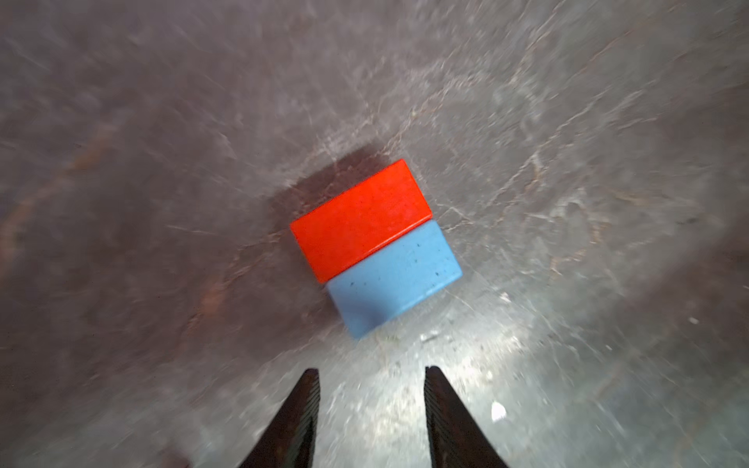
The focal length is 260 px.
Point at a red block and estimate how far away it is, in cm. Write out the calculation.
Position in the image: (378, 210)
Endpoints: (304, 254), (418, 188)
Apparent size = √((418 − 304)² + (254 − 188)²) = 132 px
True size ≈ 5.9 cm
Distance from the camera = focal length × true size ÷ apparent size = 260 × 5.9 ÷ 132 = 11.6 cm
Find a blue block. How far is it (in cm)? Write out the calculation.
Position in the image: (414, 267)
Endpoints: (339, 312), (449, 246)
Apparent size = √((449 − 339)² + (312 − 246)²) = 128 px
True size ≈ 5.7 cm
Distance from the camera = focal length × true size ÷ apparent size = 260 × 5.7 ÷ 128 = 11.6 cm
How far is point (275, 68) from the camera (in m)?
0.149
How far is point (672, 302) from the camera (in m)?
0.153
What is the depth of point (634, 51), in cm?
15.7
